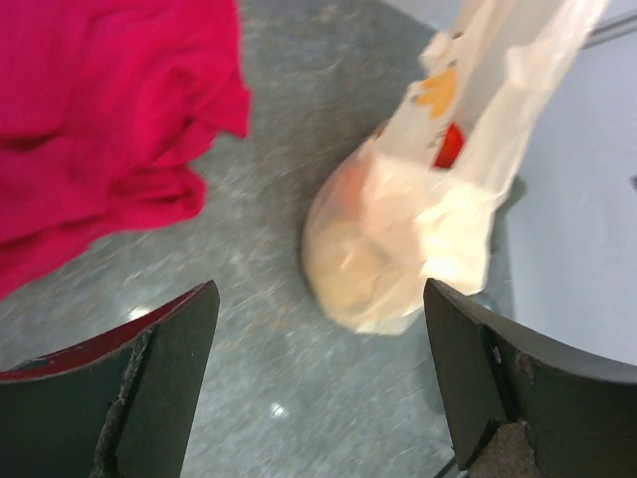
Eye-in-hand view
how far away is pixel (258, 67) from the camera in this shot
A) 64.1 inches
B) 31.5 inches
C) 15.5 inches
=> C
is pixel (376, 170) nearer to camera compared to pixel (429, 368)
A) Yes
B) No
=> A
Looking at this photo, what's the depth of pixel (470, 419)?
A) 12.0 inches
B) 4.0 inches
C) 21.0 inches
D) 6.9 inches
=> B
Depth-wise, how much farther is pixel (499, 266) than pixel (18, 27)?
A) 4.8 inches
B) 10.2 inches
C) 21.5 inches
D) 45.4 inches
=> C
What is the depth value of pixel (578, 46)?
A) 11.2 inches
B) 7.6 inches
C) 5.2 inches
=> A
